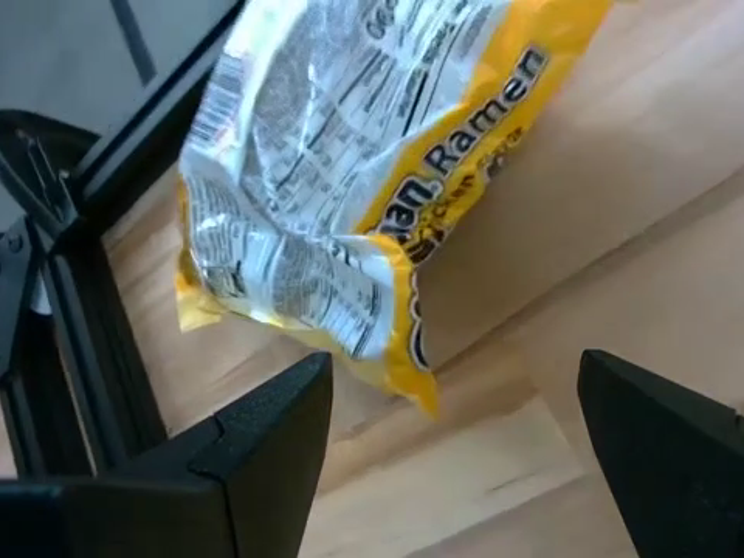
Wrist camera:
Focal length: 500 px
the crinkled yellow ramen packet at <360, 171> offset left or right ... Left 0.021m
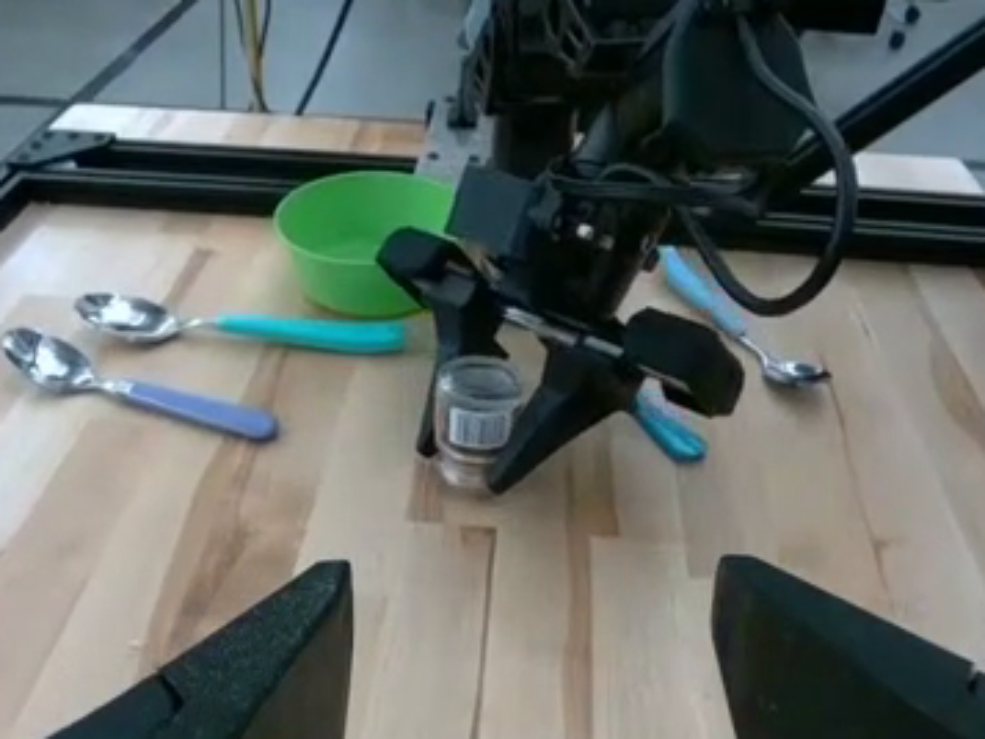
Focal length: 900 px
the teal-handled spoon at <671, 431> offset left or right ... Right 0.101m
